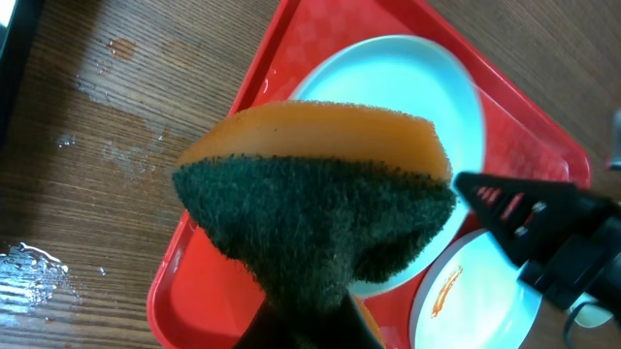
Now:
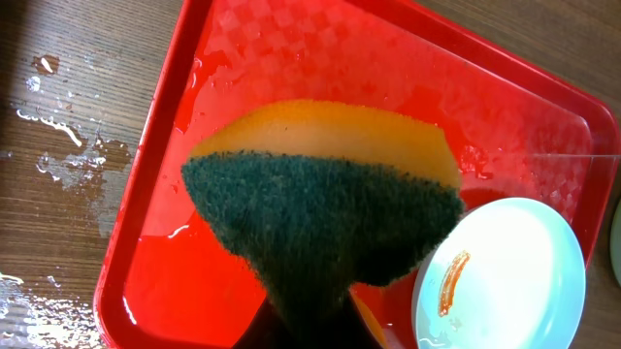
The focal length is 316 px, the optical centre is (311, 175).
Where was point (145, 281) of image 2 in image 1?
[191, 276]
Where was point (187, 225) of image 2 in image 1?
hidden
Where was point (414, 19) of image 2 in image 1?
[465, 59]
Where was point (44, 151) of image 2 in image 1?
[108, 140]
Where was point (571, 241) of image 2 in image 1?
hidden
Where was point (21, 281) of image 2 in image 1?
[68, 269]
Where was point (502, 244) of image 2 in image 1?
[487, 261]
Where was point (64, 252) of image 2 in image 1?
[116, 244]
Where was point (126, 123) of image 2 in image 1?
[194, 121]
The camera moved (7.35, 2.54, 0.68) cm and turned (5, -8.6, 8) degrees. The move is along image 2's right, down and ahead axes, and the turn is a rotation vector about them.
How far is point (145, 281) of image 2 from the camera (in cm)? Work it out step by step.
Same point in image 1: (191, 276)
Lens distortion: small
With the camera's turn undone = (191, 276) rotated by (-5, 8.6, -8) degrees = (256, 315)
Parallax in x = 256 - 145 = 111 px
Pixels from centre = 256 - 311 = -55 px
Depth = (focal length * move right - pixels from centre * move ahead) / parallax = (316 * 7.35 - (-55) * 0.68) / 111 = (2322.6 - (-37.4)) / 111 = 2360 / 111 = 21.3 cm
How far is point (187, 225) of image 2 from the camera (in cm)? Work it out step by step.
Same point in image 1: hidden, so can't triangulate
Estimated depth ≈ 21.5 cm
